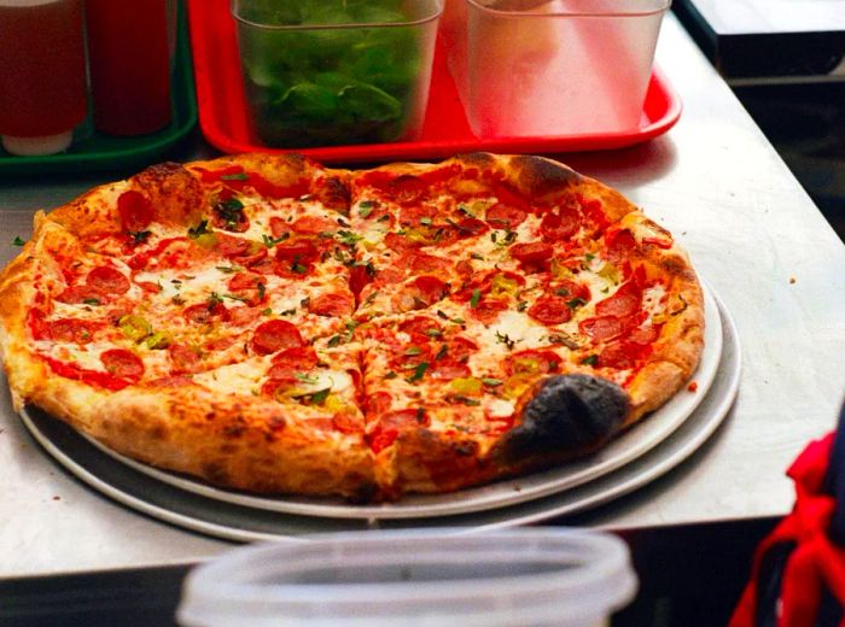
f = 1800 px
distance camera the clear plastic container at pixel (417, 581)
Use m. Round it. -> Roughly 0.74 meters.
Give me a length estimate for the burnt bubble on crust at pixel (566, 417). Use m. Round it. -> Roughly 0.07 meters.
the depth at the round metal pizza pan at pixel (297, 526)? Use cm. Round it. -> Roughly 94 centimeters.
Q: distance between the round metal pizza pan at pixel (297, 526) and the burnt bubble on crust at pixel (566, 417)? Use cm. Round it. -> Roughly 15 centimeters.
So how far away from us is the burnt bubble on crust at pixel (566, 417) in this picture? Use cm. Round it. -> Roughly 96 centimeters.
